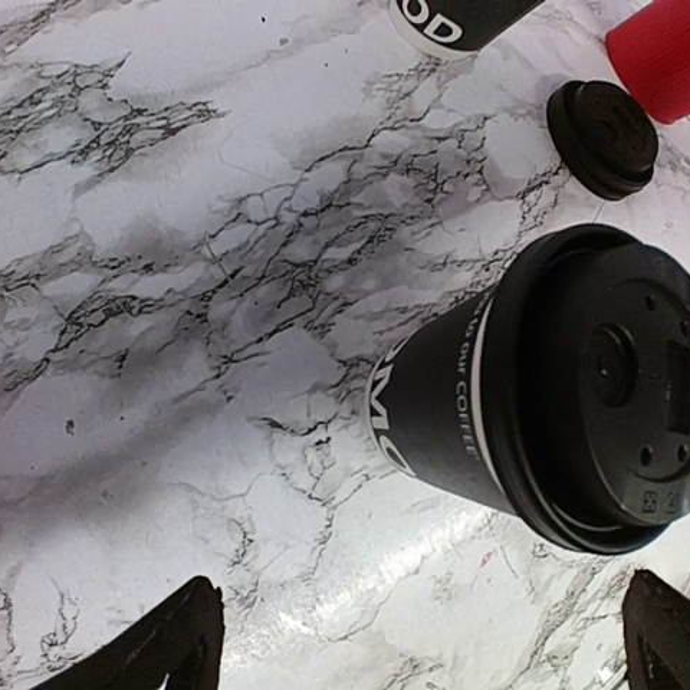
Compared with the jaws, is the black lid at (x=604, y=137) on the left or the right? Answer in JSON.
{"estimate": "right"}

How far sideways must you move the gripper to be aligned with the cup at (x=567, y=401) in cm? Answer in JSON. Positive means left.
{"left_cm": -2.9}

What's the along-axis gap between the gripper tips and the cup at (x=567, y=401) in cm? Answer in JSON.
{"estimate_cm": 2.0}

